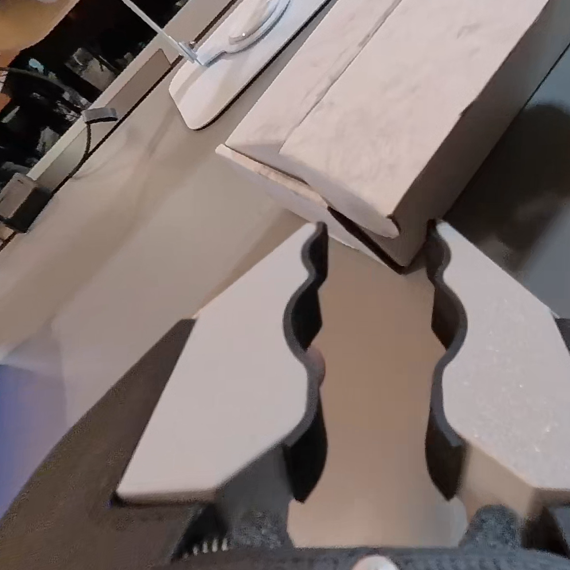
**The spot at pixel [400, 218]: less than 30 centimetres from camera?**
yes

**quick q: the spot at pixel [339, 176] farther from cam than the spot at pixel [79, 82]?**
no

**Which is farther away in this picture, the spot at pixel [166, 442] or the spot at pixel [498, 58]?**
the spot at pixel [498, 58]

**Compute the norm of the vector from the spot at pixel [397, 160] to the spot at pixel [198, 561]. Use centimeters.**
10.0 centimetres

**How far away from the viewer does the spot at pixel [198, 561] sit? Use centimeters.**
5.7 centimetres

